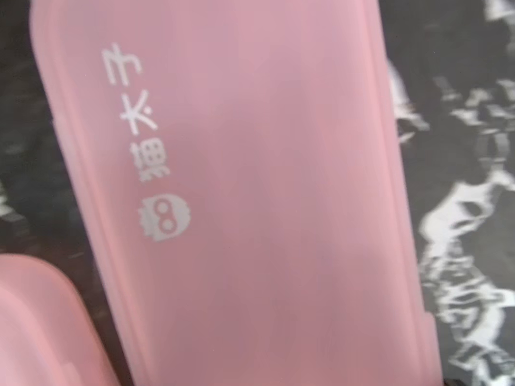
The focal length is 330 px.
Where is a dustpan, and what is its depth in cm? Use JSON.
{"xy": [207, 43], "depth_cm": 8.5}
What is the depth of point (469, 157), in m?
0.101
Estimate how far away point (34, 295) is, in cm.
9.6
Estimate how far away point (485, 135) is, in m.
0.100
